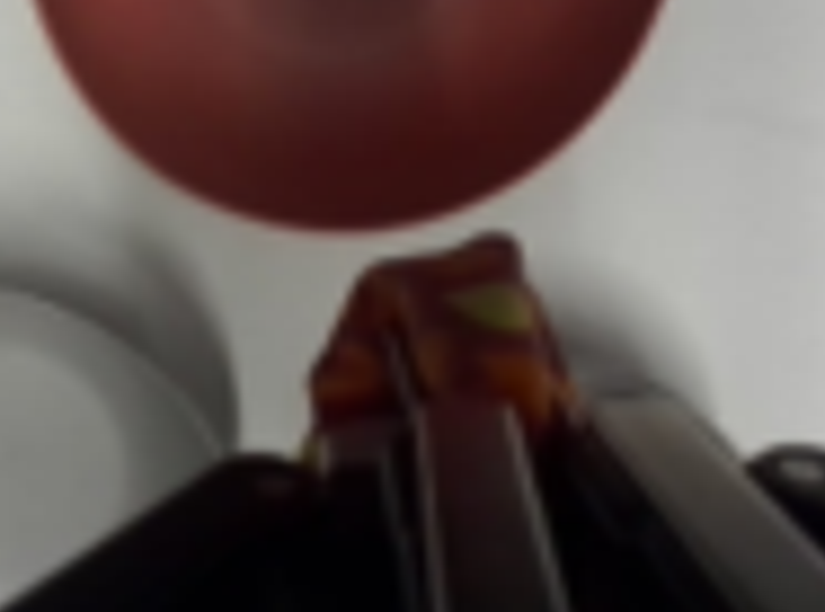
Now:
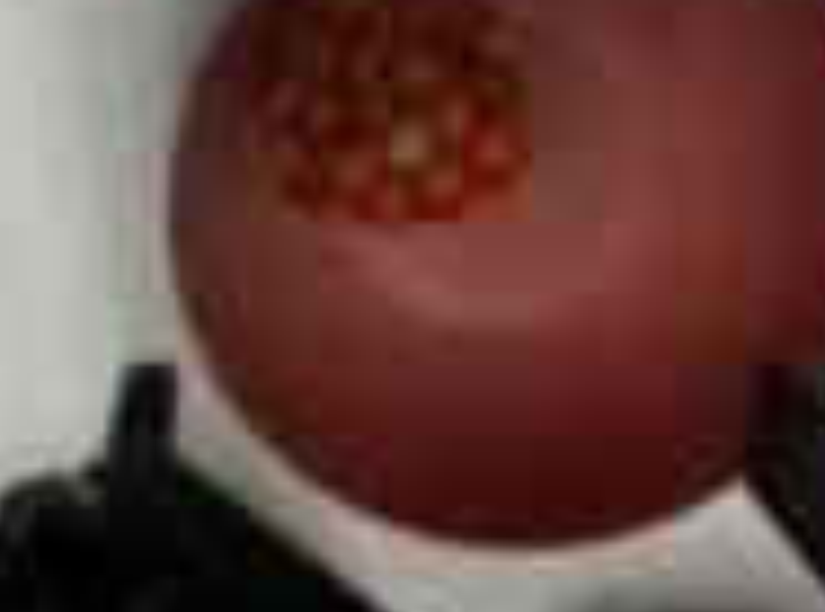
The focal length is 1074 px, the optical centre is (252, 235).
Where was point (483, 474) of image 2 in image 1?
[313, 172]
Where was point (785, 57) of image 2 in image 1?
out of view
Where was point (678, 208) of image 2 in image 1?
out of view
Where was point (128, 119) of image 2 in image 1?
out of view
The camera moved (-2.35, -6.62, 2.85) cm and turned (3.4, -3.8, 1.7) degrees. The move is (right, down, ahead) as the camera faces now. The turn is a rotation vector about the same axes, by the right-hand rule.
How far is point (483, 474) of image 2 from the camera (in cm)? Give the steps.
In image 1: (313, 172)
Lens distortion: small
Without the rotation = (313, 172) rotated by (-3.4, 3.8, -1.7) degrees = (384, 233)
Shift in y = 233 - 474 = -241 px
Pixels from centre = 233 - 235 = -2 px
Depth = (focal length * move down - pixels from centre * move ahead) / shift = (1074 * (-6.62) - (-2) * 2.85) / (-241) = (-7109.88 - (-5.7)) / (-241) = -7104.18 / (-241) = 29.5 cm
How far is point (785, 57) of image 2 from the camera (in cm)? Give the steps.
In image 1: out of view, so can't triangulate
Depth ≈ 26.8 cm
